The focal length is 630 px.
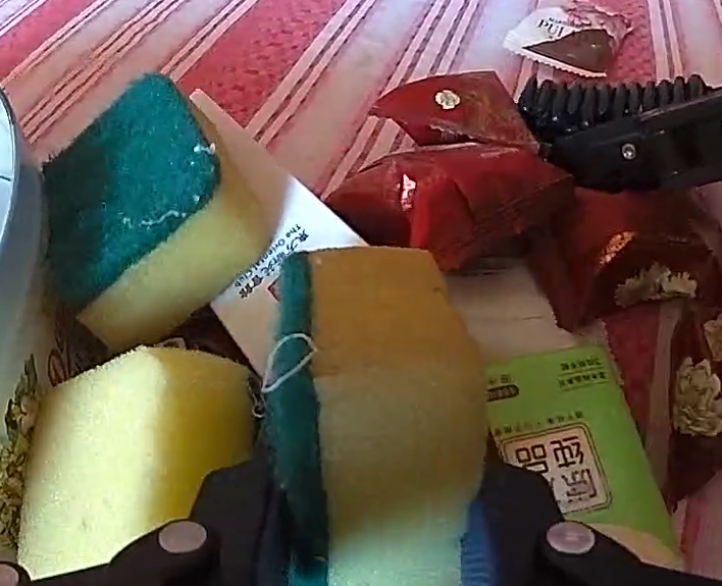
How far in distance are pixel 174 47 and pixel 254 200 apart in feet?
0.632

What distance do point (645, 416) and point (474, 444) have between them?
96 millimetres

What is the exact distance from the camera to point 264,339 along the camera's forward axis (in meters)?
0.150

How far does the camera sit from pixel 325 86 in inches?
10.80

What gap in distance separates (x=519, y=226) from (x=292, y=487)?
4.25 inches

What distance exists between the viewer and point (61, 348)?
148 millimetres

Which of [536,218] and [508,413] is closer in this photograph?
[508,413]

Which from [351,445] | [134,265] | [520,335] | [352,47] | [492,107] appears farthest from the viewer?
[352,47]

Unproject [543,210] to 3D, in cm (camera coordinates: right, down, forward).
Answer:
(5.2, -2.3, 17.3)

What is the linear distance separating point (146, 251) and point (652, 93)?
170mm

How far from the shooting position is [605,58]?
267 millimetres

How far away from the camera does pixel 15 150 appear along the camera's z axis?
0.488ft

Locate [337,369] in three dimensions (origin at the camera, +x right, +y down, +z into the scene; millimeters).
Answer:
(-3, 10, 83)

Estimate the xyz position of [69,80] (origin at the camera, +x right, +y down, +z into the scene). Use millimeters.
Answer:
(-156, -112, 297)

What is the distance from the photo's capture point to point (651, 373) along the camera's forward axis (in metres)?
0.167

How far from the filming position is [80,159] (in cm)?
16.6

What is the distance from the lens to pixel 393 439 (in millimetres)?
85

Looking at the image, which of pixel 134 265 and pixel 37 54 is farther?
pixel 37 54

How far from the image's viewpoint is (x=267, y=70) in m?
0.286

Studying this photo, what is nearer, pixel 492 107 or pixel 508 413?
pixel 508 413

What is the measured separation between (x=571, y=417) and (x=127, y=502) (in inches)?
3.86

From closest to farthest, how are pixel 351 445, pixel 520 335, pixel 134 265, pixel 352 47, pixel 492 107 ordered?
pixel 351 445
pixel 134 265
pixel 520 335
pixel 492 107
pixel 352 47
